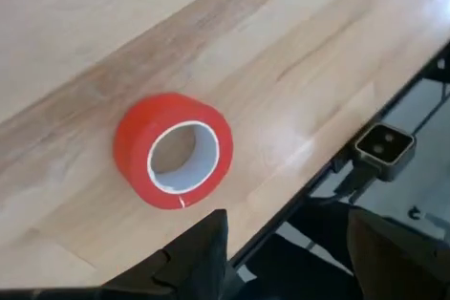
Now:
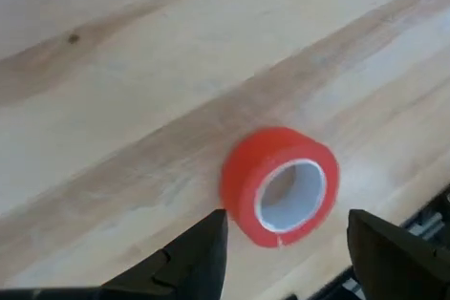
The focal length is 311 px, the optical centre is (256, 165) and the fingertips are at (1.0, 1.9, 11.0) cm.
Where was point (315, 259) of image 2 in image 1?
[234, 216]
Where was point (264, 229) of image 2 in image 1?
[163, 193]
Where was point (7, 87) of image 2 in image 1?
out of view
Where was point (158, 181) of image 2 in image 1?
[42, 159]
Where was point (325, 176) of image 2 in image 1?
[216, 135]
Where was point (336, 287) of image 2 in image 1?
[264, 238]
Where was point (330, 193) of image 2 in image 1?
[225, 151]
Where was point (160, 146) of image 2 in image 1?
[36, 124]
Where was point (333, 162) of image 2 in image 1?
[224, 122]
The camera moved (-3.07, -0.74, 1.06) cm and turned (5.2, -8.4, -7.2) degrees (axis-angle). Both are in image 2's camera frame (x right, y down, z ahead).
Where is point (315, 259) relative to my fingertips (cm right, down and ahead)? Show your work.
Match in image 1: (234, 216)
Lens distortion: small
Without the rotation = (234, 216) rotated by (-5.2, 8.4, 7.2) degrees = (271, 245)
Shift in x = 271 - 315 = -44 px
Pixels from centre = 271 - 256 = 15 px
Depth = (focal length × move right - pixels from centre × move ahead) / shift = (311 × (-3.07) - 15 × 1.06) / (-44) = (-954.77 - 15.9) / (-44) = -970.67 / (-44) = 22.1 cm
Right of the camera = (x - centre x) × depth / focal length = (315 - 256) × 22.1 / 311 = 4.2 cm
Down from the camera = (y - centre y) × depth / focal length = (259 - 165) × 22.1 / 311 = 6.7 cm
From the fingertips = (right, down, depth) - fingertips = (4.2, 6.7, 22.1) - (1.0, 1.9, 11.0) = (3.2, 4.8, 11.1) cm
Would closing now pinch that exact spot? no
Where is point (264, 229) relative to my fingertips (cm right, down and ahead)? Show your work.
Match in image 1: (163, 193)
Lens distortion: small
Without the rotation = (163, 193) rotated by (-5.2, 8.4, 7.2) degrees = (206, 211)
Shift in x = 206 - 264 = -58 px
Pixels from centre = 206 - 256 = -50 px
Depth = (focal length × move right - pixels from centre × move ahead) / shift = (311 × (-3.07) - (-50) × 1.06) / (-58) = (-954.77 - (-53)) / (-58) = -901.77 / (-58) = 15.5 cm
Right of the camera = (x - centre x) × depth / focal length = (264 - 256) × 15.5 / 311 = 0.4 cm
Down from the camera = (y - centre y) × depth / focal length = (229 - 165) × 15.5 / 311 = 3.2 cm
From the fingertips = (right, down, depth) - fingertips = (0.4, 3.2, 15.5) - (1.0, 1.9, 11.0) = (-0.6, 1.3, 4.5) cm
Would closing now pinch that exact spot? no
